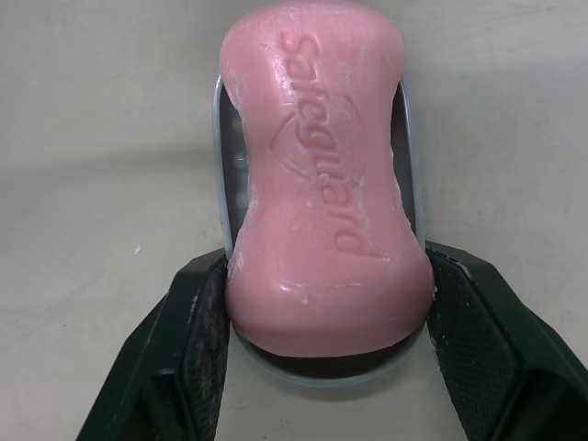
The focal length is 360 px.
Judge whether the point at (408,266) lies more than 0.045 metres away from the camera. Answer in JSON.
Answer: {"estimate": true}
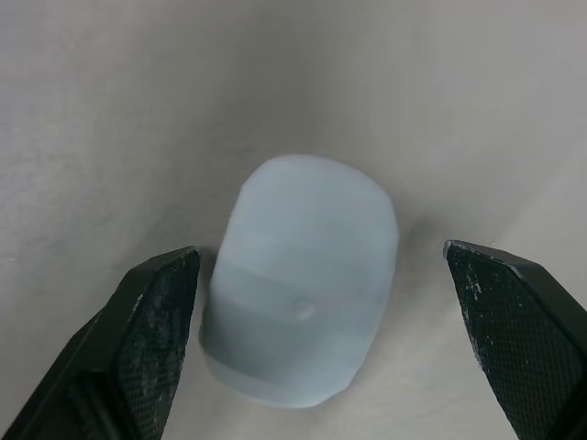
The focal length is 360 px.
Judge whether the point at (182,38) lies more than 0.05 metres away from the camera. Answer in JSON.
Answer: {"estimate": true}
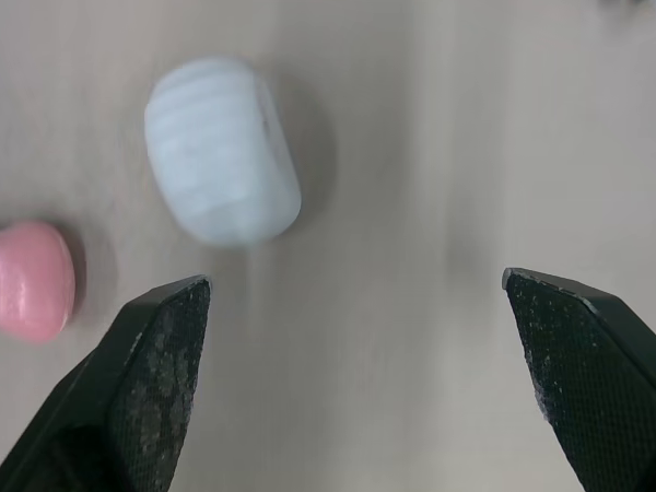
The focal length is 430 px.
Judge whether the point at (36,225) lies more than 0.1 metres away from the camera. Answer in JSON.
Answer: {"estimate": true}
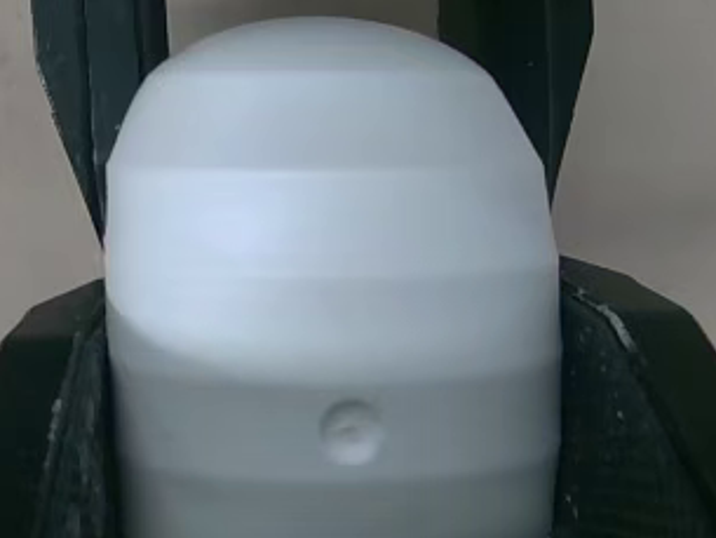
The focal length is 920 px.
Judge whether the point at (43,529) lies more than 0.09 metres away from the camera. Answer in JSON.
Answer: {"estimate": false}
